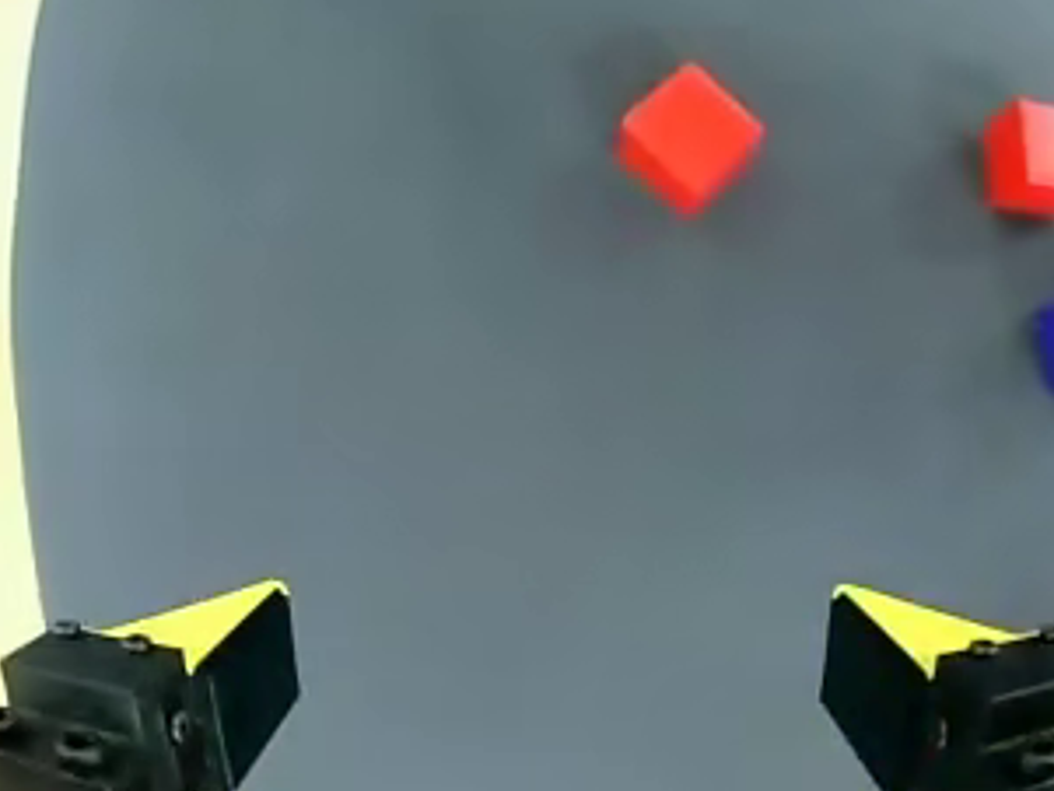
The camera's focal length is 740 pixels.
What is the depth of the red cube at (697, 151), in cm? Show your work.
True size ≈ 3.7 cm
Edge pixels: (642, 96), (731, 185)
Apparent size = sqrt((731 - 642)^2 + (185 - 96)^2) = 126 px
Depth = focal length * true size / apparent size = 740 * 3.7 / 126 = 21.7 cm
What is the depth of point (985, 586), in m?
0.206
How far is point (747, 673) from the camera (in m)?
0.210
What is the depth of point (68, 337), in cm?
24.3
